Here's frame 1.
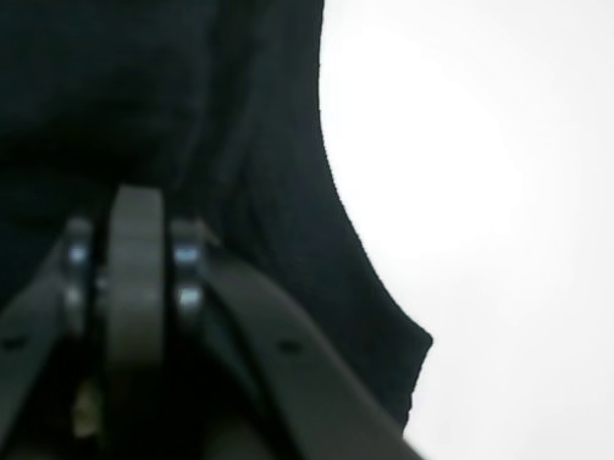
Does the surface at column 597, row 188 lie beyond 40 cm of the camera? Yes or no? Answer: no
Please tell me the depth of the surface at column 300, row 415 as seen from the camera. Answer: 7.5 cm
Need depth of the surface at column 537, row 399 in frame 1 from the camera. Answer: 23.0 cm
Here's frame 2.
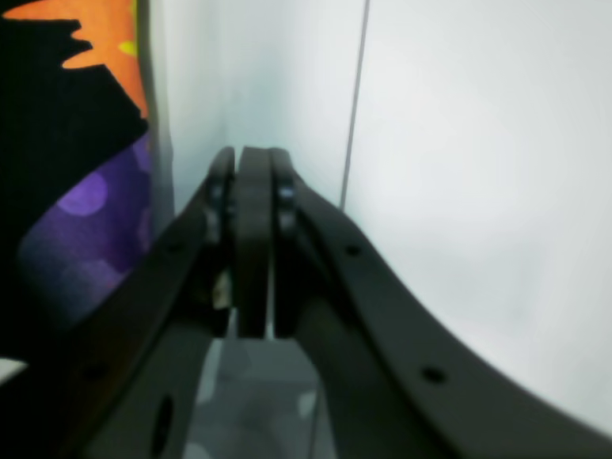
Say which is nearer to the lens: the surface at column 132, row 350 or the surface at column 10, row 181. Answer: the surface at column 132, row 350
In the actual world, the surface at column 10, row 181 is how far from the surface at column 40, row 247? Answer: 3.0 cm
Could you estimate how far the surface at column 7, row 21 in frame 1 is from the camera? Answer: 15.7 cm
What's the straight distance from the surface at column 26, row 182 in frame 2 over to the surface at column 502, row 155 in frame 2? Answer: 18.9 cm
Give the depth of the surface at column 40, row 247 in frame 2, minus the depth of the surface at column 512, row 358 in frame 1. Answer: -6.0 cm
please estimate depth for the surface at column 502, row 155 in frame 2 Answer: 17.3 cm
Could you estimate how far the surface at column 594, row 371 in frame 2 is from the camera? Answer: 18.4 cm
